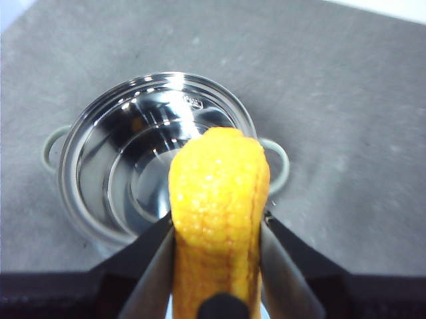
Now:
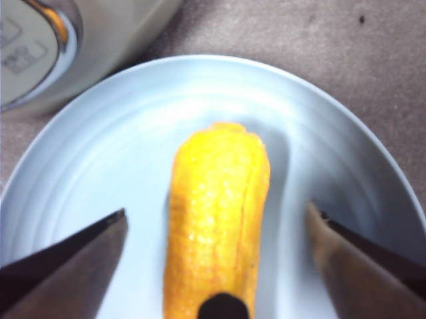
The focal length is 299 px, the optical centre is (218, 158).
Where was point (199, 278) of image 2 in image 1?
out of view
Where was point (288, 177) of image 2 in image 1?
out of view
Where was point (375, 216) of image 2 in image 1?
out of view
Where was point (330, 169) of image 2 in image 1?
out of view
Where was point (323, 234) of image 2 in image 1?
on the gripper
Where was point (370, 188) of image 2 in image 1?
out of view
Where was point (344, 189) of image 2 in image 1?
out of view
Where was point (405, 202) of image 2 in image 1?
out of view
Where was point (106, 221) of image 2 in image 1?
on the gripper
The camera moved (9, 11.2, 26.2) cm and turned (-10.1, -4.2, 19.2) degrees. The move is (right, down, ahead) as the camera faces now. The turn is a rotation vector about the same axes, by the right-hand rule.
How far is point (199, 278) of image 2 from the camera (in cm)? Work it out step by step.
Match in image 1: out of view, so can't triangulate
Estimated depth ≈ 10.6 cm
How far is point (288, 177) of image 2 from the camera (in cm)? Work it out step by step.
Match in image 1: out of view, so can't triangulate
Estimated depth ≈ 14.0 cm
